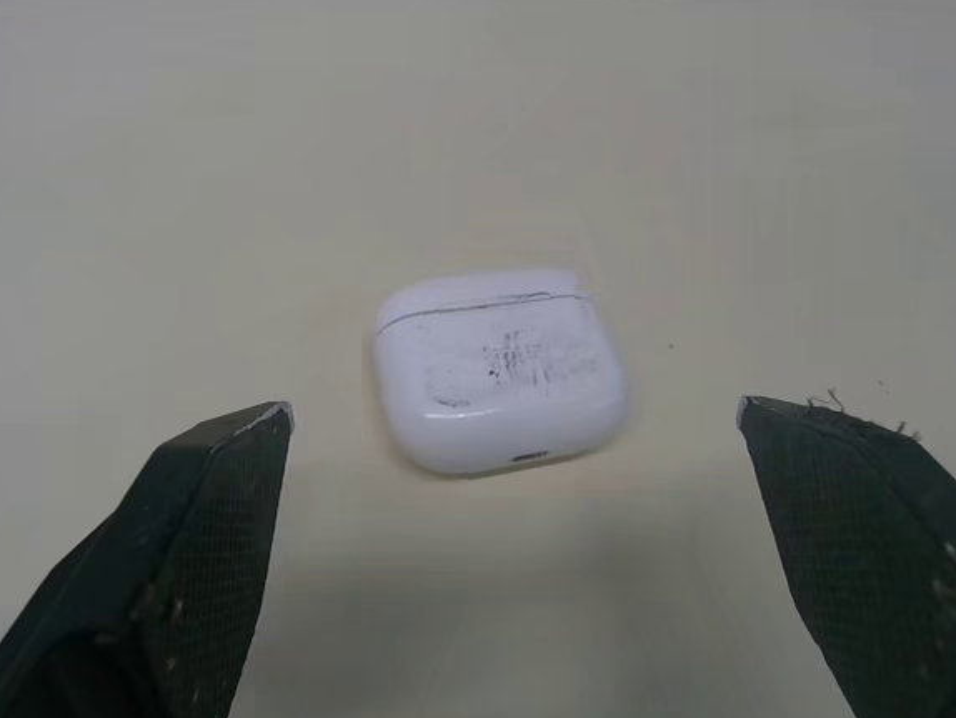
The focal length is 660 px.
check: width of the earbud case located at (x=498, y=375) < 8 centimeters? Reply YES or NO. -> YES
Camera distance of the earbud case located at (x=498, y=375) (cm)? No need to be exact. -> Roughly 12 centimeters.
